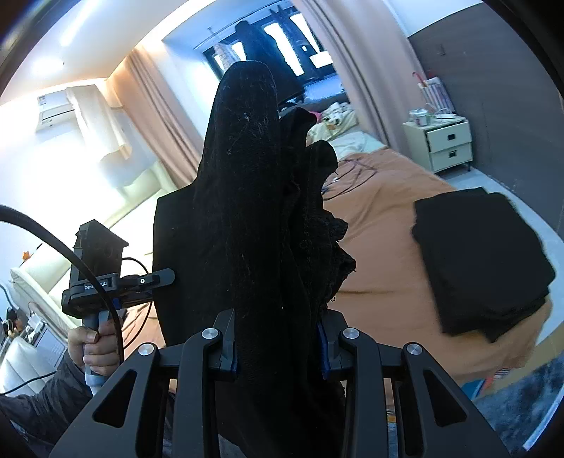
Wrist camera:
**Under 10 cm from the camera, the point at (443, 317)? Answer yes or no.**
No

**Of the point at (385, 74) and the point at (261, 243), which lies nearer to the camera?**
The point at (261, 243)

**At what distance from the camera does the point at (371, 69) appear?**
106.5 cm

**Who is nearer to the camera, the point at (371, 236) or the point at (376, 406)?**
The point at (376, 406)

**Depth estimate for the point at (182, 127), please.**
149.2 cm

